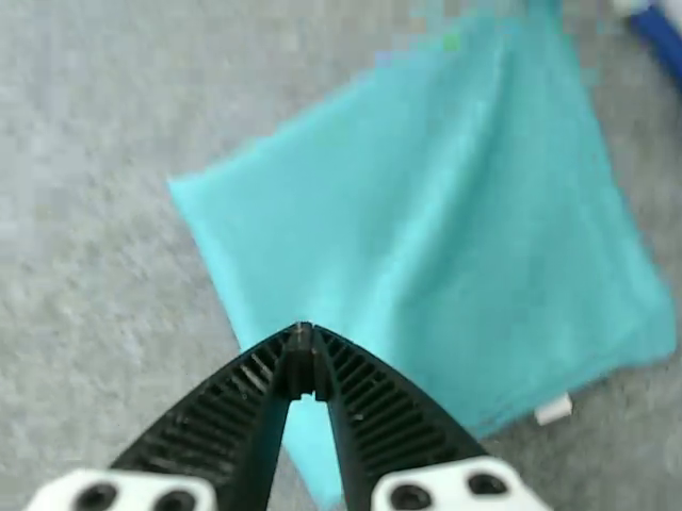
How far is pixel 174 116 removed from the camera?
0.228 m

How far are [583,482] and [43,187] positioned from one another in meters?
0.267

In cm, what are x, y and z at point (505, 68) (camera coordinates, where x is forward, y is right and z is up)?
(22.6, 8.2, 8.5)

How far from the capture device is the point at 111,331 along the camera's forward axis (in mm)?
214

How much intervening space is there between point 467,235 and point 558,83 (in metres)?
0.084

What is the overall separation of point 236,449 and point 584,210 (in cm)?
19.1

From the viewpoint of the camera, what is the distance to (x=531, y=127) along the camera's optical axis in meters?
0.222

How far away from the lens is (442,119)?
22.4 centimetres

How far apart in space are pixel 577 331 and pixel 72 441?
0.219 meters

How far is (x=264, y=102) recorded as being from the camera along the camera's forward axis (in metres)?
0.227

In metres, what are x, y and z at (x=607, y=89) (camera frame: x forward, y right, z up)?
(0.223, 0.128, 0.074)

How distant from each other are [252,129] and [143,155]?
0.052 m

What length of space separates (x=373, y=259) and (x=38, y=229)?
0.152 metres

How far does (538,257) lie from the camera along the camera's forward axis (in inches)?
8.38

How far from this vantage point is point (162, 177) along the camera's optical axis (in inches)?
8.80

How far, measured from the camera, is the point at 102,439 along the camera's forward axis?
0.207 m

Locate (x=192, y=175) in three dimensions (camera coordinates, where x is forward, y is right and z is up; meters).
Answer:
(0.223, -0.063, 0.035)

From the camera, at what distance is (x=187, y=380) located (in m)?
0.210
